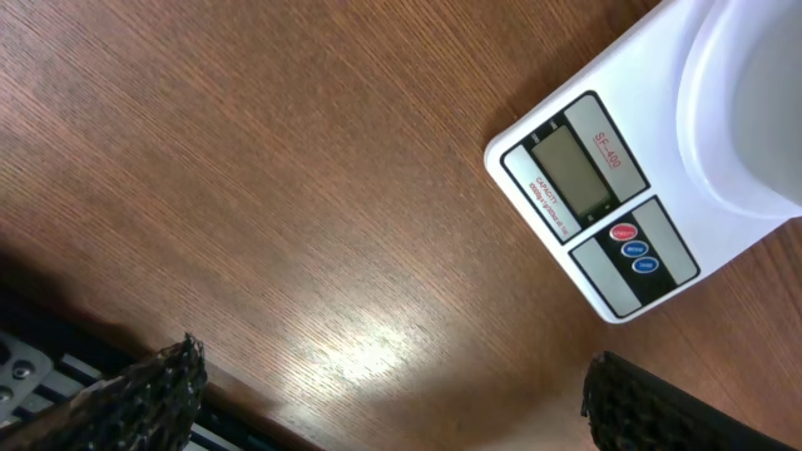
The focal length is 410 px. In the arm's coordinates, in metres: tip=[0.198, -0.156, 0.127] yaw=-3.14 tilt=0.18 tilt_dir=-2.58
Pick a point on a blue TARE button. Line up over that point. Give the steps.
Blue TARE button: at (644, 264)
Going straight down, the gripper lands at: (361, 199)
Error right in the picture ≈ 0.166 m
Error up in the picture ≈ -0.039 m
Picture right, in the arm's axes = (cos(yaw), sin(yaw)) = (cos(-3.14), sin(-3.14)) = (-1.000, -0.002)
Picture up, in the arm's axes = (-sin(yaw), cos(yaw)) = (0.002, -1.000)
Move = error right × picture right + error up × picture up = 0.166 × (-1.000, -0.002) + (-0.039) × (0.002, -1.000) = (-0.166, 0.039) m
Target = tip + move = (0.198, -0.156) + (-0.166, 0.039) = (0.032, -0.117) m
Length of the move = √((-0.166)² + 0.039²) = 0.171 m
Already lined up (within 0.02 m)? 0.171 ≥ 0.02, so no
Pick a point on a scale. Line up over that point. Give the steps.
Scale: at (644, 168)
Going straight down, the gripper lands at: (361, 199)
Error right in the picture ≈ 0.148 m
Error up in the picture ≈ 0.021 m
Picture right, in the arm's axes = (cos(yaw), sin(yaw)) = (cos(-3.14), sin(-3.14)) = (-1.000, -0.002)
Picture up, in the arm's axes = (-sin(yaw), cos(yaw)) = (0.002, -1.000)
Move = error right × picture right + error up × picture up = 0.148 × (-1.000, -0.002) + 0.021 × (0.002, -1.000) = (-0.148, -0.021) m
Target = tip + move = (0.198, -0.156) + (-0.148, -0.021) = (0.050, -0.177) m
Length of the move = √((-0.148)² + (-0.021)²) = 0.149 m
Already lined up (within 0.02 m)? 0.149 ≥ 0.02, so no
